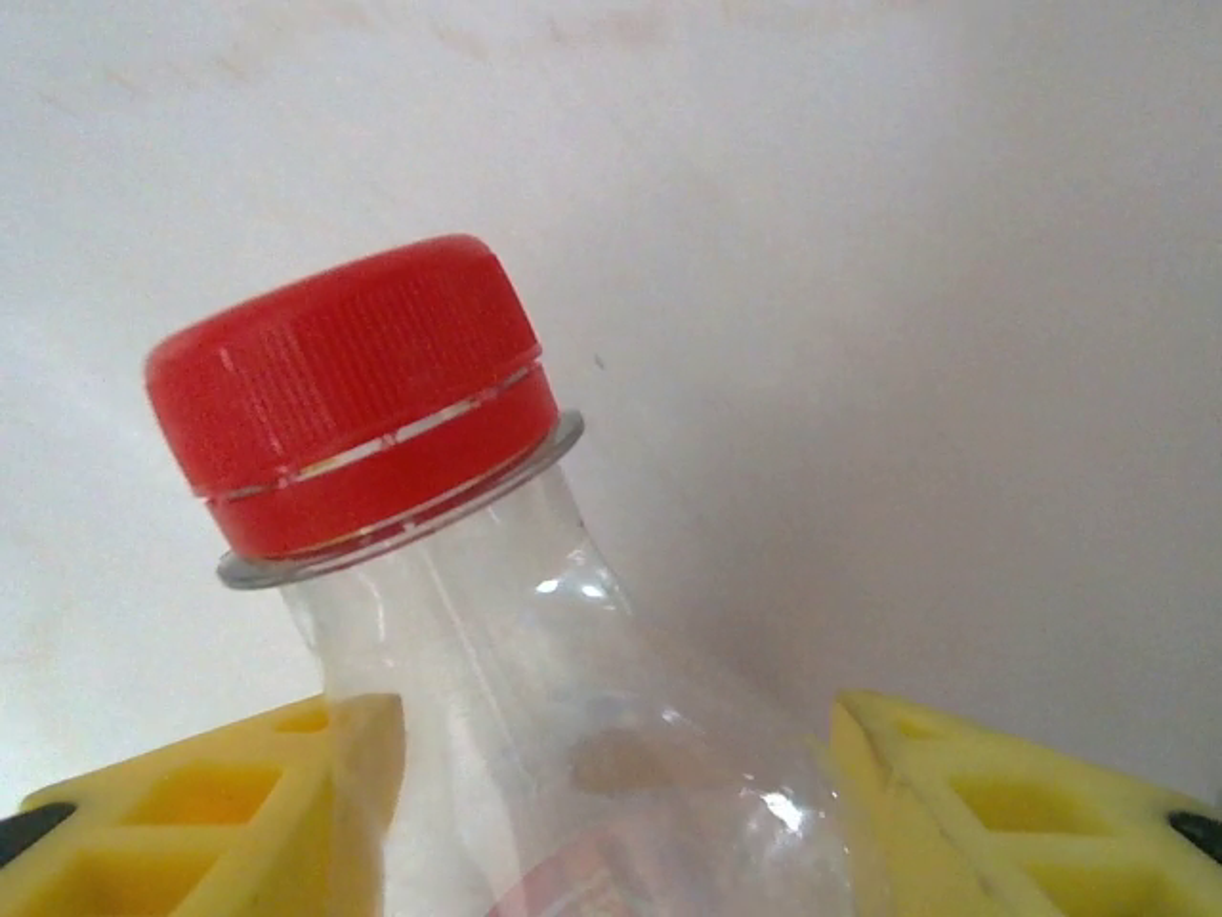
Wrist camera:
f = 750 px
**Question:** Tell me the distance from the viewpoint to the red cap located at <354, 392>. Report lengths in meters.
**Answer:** 0.059 meters.

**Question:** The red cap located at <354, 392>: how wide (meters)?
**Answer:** 0.021 meters.

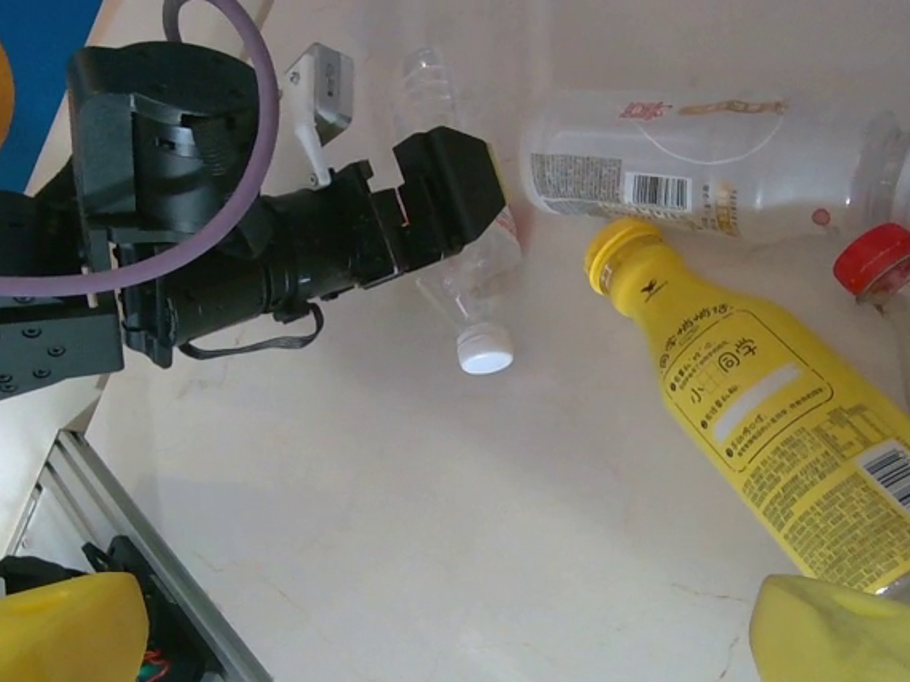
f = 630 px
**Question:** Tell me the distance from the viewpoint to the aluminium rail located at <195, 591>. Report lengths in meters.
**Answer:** 0.532 meters.

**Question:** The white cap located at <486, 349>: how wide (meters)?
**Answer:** 0.033 meters.

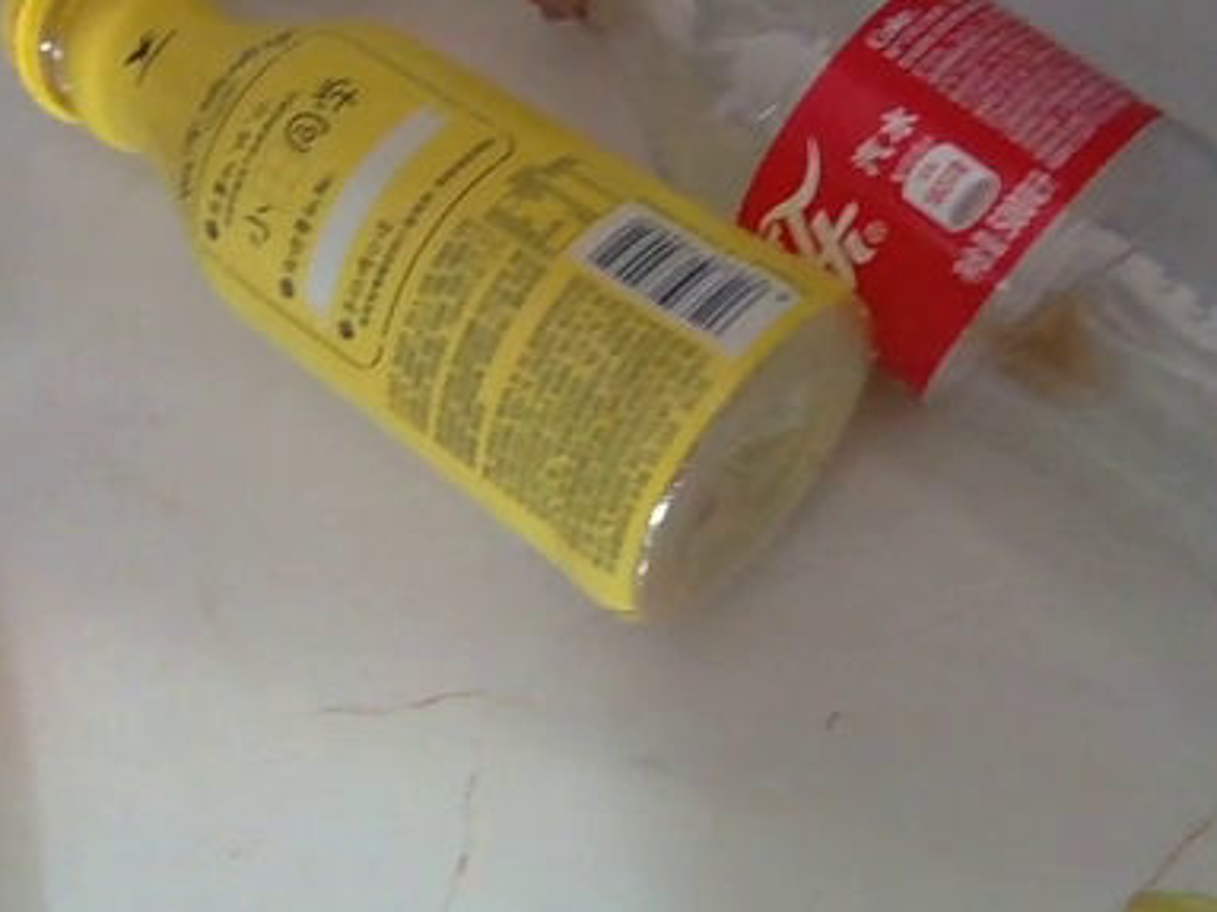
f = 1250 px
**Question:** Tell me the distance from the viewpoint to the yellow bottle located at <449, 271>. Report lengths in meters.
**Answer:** 0.205 meters.

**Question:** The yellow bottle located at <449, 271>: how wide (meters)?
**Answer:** 0.061 meters.

